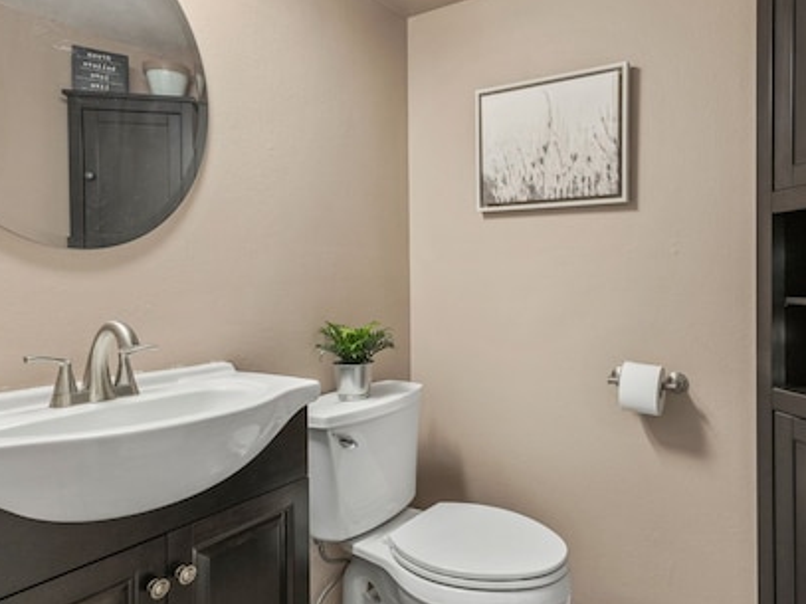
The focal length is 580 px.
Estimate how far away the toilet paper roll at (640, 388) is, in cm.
161.7
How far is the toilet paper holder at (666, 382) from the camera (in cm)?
163.2
